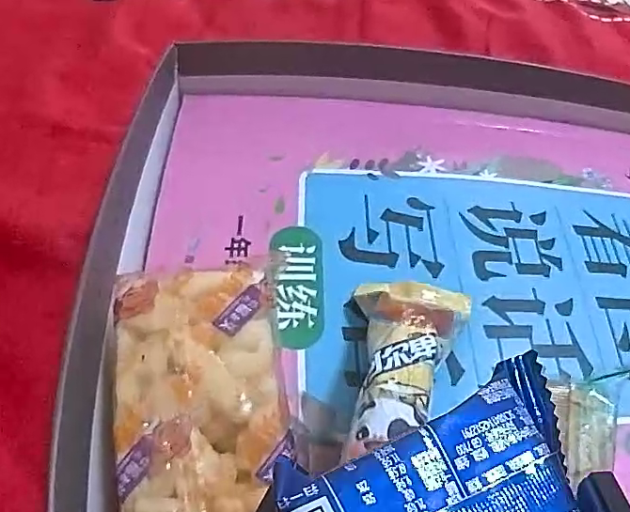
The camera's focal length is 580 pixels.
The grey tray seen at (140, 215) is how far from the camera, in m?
0.212 m, roughly.
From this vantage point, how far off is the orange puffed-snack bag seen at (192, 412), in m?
Looks like 0.144 m.
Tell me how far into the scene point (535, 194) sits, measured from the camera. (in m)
0.239 m.
